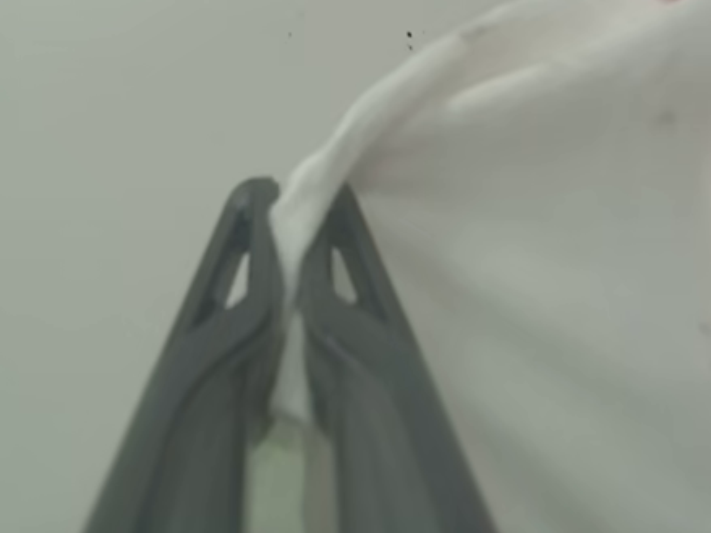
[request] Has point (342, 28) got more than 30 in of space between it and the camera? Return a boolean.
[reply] false
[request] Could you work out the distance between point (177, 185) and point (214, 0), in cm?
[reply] ~11.6 cm
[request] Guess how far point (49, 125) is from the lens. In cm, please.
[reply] Close to 44.6 cm.
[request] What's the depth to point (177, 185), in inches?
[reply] Close to 19.3 in.
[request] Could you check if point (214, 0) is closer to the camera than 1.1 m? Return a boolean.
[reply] true
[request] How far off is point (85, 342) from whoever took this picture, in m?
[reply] I'd say 0.490 m.
